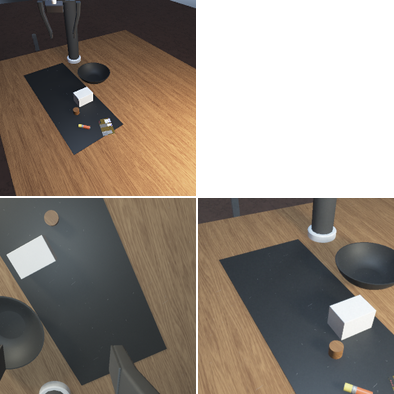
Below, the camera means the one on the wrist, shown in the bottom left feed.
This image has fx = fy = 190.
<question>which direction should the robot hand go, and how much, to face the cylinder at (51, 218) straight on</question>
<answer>1.2 inches left / 4.5 inches up.</answer>
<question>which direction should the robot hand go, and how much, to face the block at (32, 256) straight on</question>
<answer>2.6 inches left / 1.7 inches up.</answer>
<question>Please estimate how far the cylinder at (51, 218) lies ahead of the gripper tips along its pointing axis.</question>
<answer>11.4 inches.</answer>
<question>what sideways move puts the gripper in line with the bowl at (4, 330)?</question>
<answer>6.2 inches left.</answer>
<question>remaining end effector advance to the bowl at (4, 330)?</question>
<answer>11.8 inches.</answer>
